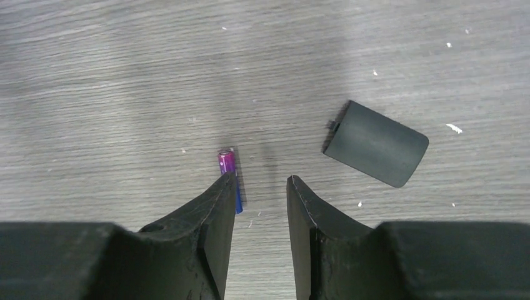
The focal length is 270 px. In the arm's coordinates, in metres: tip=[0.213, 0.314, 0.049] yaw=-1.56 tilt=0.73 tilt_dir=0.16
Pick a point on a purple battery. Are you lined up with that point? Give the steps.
Purple battery: at (227, 161)
Where the gripper would land if lowered straight down: (269, 167)
Error right in the image ≈ -0.028 m
Error up in the image ≈ 0.004 m
Image right, in the arm's axes = (cos(yaw), sin(yaw)) = (cos(-1.56), sin(-1.56)) = (0.011, -1.000)
Image up, in the arm's axes = (-sin(yaw), cos(yaw)) = (1.000, 0.011)
Move = error right * image right + error up * image up = -0.028 * (0.011, -1.000) + 0.004 * (1.000, 0.011) = (0.004, 0.028) m
Goal = tip + move = (0.213, 0.314) + (0.004, 0.028) = (0.217, 0.342) m
Length of the move = sqrt(0.004^2 + 0.028^2) = 0.028 m
Lined up (within 0.02 m)? 0.028 >= 0.02, so no
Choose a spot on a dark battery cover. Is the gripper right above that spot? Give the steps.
Dark battery cover: at (375, 144)
Where the gripper would land if lowered straight down: (269, 167)
Error right in the image ≈ 0.067 m
Error up in the image ≈ 0.018 m
Image right, in the arm's axes = (cos(yaw), sin(yaw)) = (cos(-1.56), sin(-1.56)) = (0.011, -1.000)
Image up, in the arm's axes = (-sin(yaw), cos(yaw)) = (1.000, 0.011)
Move = error right * image right + error up * image up = 0.067 * (0.011, -1.000) + 0.018 * (1.000, 0.011) = (0.019, -0.067) m
Goal = tip + move = (0.213, 0.314) + (0.019, -0.067) = (0.232, 0.247) m
Length of the move = sqrt(0.019^2 + (-0.067)^2) = 0.070 m
Lined up (within 0.02 m)? 0.070 >= 0.02, so no
